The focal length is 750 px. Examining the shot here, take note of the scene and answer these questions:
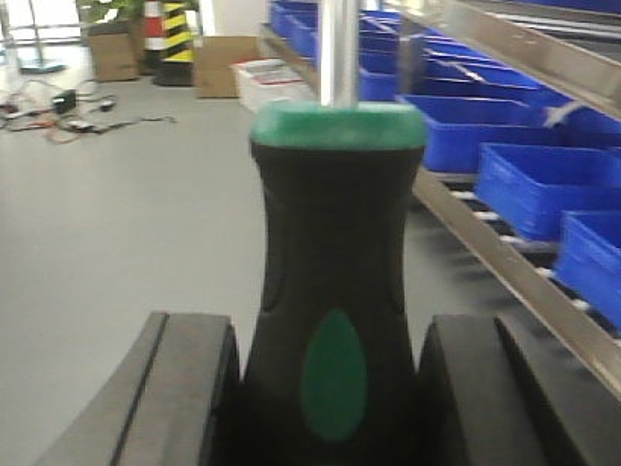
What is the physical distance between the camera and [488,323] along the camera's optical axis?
0.378 feet

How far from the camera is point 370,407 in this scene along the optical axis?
10.1 centimetres

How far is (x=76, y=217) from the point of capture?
292.5cm

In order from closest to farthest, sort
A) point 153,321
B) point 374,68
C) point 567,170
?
point 153,321 < point 567,170 < point 374,68

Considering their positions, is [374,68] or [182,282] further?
[374,68]

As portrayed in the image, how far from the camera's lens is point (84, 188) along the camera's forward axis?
3.180 m

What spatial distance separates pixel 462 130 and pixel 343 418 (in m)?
2.282

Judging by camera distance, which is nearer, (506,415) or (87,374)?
(506,415)

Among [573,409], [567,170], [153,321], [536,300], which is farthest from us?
[567,170]

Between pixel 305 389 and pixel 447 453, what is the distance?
0.020 meters

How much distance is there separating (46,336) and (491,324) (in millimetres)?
2266

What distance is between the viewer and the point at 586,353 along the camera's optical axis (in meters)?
1.597

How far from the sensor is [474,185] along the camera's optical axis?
2.336 m

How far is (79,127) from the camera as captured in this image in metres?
3.851

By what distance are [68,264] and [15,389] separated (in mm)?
664

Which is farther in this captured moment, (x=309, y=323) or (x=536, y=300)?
(x=536, y=300)

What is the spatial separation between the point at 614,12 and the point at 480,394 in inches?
100.64

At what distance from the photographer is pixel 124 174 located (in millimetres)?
3317

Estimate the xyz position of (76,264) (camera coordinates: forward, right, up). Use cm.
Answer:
(259.9, -79.3, -10.3)

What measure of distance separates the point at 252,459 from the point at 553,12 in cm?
222.4

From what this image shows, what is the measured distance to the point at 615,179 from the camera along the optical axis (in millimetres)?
2233

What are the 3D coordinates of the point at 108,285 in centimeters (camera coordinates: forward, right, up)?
(246.7, -65.0, -16.6)

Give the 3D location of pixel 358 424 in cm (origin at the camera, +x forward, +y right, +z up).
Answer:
(10.0, 0.6, -2.5)
